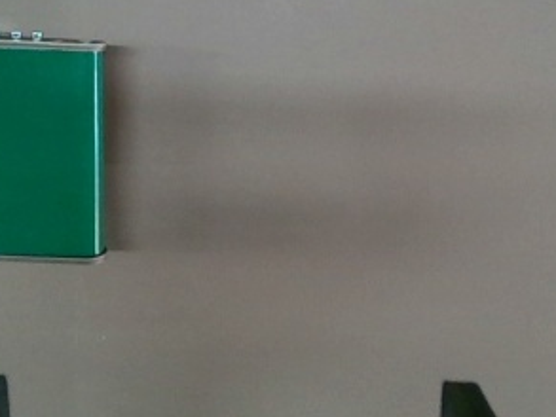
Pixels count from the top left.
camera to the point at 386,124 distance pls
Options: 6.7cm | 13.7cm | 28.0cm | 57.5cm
57.5cm
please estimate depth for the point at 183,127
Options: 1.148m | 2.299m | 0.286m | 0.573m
0.573m
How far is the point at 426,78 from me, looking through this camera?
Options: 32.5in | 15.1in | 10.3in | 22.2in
22.2in
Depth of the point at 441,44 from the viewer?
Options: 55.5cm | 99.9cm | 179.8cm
55.5cm
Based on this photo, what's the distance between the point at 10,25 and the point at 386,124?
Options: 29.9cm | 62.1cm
29.9cm
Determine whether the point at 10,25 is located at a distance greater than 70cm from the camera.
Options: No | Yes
No
